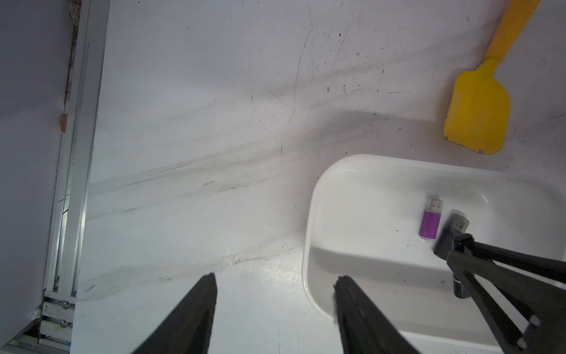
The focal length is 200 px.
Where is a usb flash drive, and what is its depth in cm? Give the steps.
Pixel: (431, 219)
Endpoints: (426, 239), (435, 199)
Apparent size = sqrt((435 - 426)**2 + (239 - 199)**2) = 41 px
True size ~ 4.8 cm
Depth = focal length * true size / apparent size = 200 * 4.8 / 41 = 23.4 cm
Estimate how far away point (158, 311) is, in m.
0.282
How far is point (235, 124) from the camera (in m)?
0.259
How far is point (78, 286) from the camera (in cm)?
28.6
